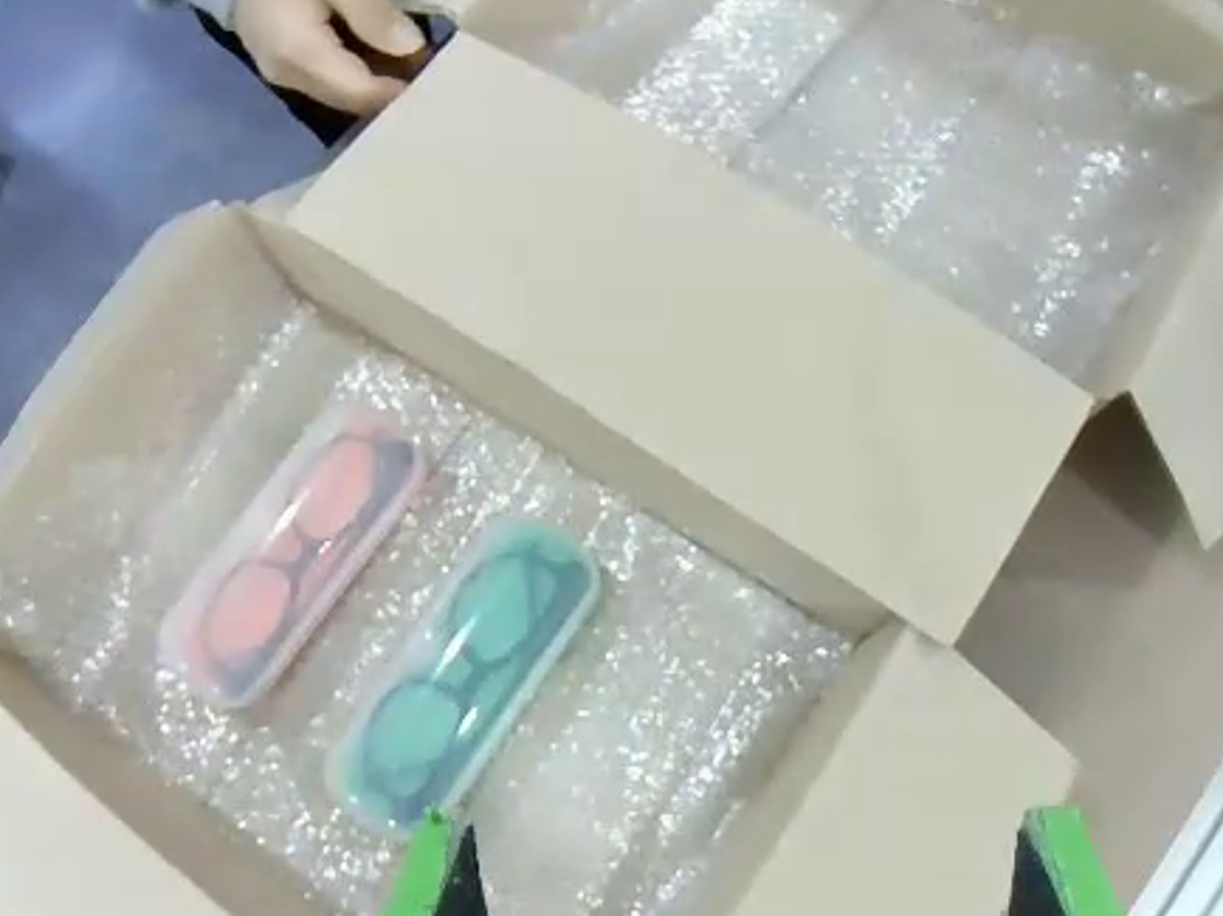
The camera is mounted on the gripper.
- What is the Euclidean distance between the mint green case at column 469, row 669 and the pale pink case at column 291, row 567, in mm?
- about 108 mm
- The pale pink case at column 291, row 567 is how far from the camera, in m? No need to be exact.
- about 0.49 m
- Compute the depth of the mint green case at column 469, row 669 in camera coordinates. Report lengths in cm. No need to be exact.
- about 47 cm
